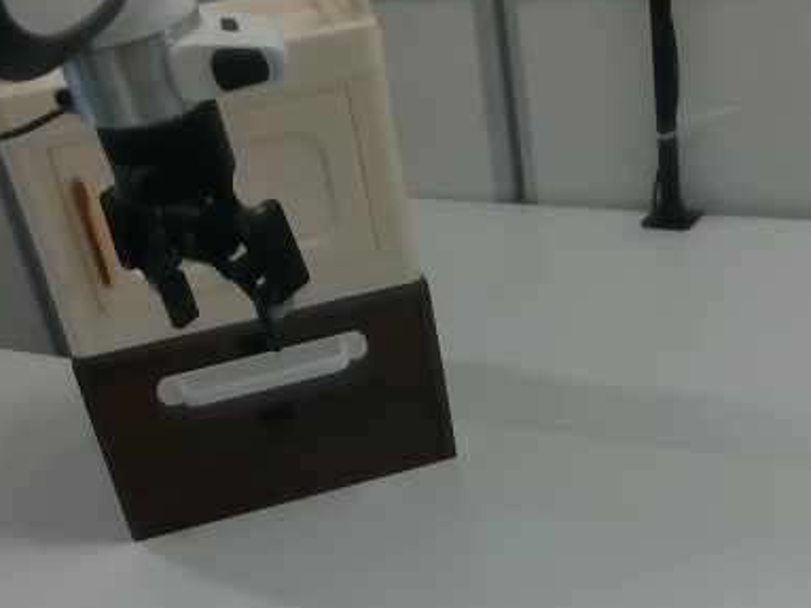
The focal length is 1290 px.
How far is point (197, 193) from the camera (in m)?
0.794
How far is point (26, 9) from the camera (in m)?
0.643
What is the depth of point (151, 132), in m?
0.786
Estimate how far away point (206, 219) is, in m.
0.815
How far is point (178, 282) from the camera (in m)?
0.899
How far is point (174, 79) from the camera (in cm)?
74.8
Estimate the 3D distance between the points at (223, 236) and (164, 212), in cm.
4.9
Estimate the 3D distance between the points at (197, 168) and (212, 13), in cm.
9.5
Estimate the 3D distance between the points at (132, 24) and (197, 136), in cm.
7.8
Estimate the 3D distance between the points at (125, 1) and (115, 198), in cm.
17.0
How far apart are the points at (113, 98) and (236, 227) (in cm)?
11.6
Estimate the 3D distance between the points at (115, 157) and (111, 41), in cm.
8.1
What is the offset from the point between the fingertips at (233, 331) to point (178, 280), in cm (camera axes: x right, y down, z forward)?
-4.0, -3.6, 0.5
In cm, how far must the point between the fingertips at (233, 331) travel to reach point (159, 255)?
7.3
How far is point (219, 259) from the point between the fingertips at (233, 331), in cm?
8.0
